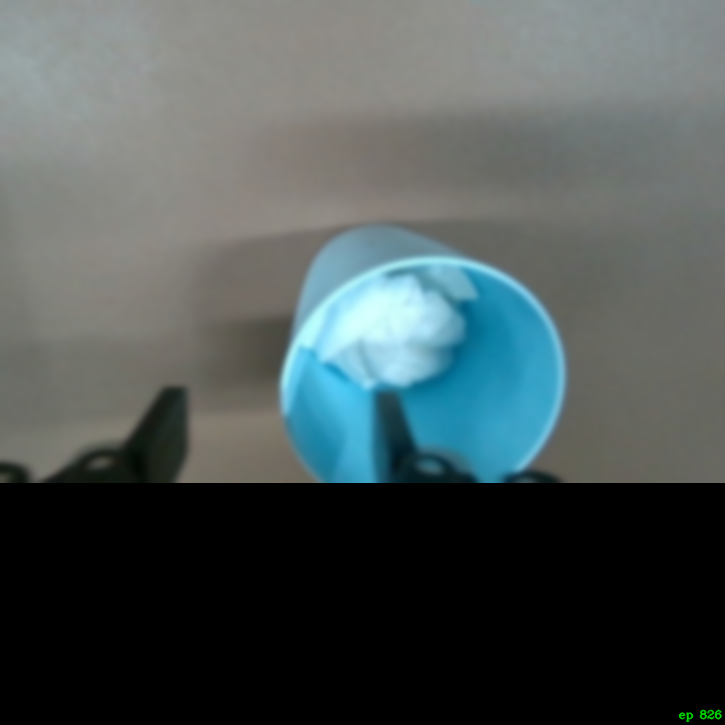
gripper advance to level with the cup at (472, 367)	2 cm
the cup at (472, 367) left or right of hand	right
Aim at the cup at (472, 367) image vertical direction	up
